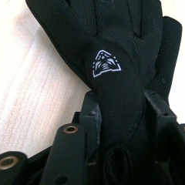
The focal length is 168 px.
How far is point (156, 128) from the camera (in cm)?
7.6
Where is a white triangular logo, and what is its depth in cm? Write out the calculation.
Pixel: (106, 64)
Opposite edges: (93, 65), (117, 59)
Size in the image = sqrt((117 - 93)^2 + (65 - 59)^2) = 25 px
Real size ≈ 1.3 cm
Distance from the camera = focal length * real size / size in the image = 168 * 1.3 / 25 = 8.7 cm
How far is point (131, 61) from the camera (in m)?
0.095
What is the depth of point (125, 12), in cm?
10.9
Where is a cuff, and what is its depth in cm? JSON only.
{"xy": [121, 100], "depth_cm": 8.4}
